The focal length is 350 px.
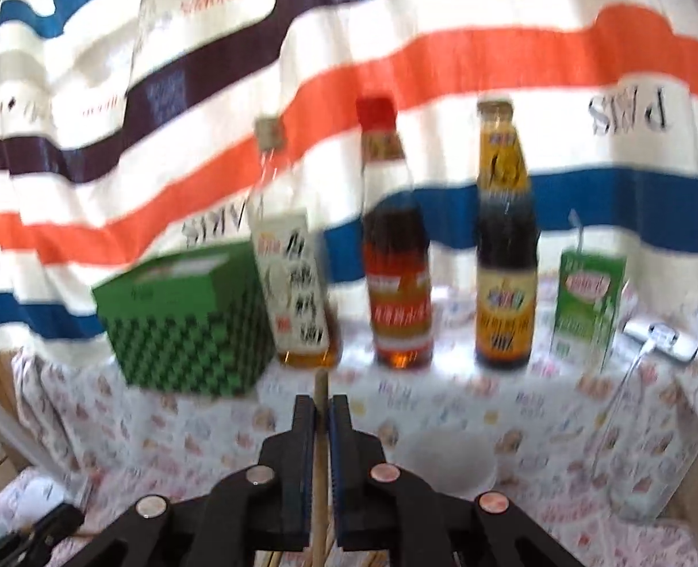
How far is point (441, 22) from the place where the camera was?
238mm

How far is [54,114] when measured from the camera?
0.329 meters

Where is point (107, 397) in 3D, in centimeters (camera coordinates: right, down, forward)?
(-34.9, 16.0, 40.3)

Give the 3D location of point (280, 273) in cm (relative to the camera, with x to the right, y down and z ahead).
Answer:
(-6.4, -1.0, 32.7)

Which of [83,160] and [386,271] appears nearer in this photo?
[386,271]

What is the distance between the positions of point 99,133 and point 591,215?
589mm

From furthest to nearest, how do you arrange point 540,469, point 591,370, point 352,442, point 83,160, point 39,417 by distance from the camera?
point 39,417 > point 83,160 > point 540,469 > point 591,370 > point 352,442

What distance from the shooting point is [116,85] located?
0.337m

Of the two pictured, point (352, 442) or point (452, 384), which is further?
point (452, 384)

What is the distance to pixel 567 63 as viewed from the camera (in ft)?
0.782

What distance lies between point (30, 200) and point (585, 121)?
64.9cm

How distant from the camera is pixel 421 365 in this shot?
337 millimetres

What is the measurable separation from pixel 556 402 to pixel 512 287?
125mm

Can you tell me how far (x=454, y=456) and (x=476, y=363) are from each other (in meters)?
0.095

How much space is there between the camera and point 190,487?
363 millimetres

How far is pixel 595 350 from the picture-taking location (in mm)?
275

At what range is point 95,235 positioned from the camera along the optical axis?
36.8 centimetres

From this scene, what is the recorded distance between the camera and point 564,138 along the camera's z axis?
0.269 m

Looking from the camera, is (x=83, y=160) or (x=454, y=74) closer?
(x=454, y=74)

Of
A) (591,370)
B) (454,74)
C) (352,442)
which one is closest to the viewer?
(352,442)

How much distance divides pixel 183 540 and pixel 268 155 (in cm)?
31.1

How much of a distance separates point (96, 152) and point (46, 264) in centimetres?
16.6

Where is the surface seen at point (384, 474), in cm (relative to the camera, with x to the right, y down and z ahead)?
(0.9, 4.5, 7.5)
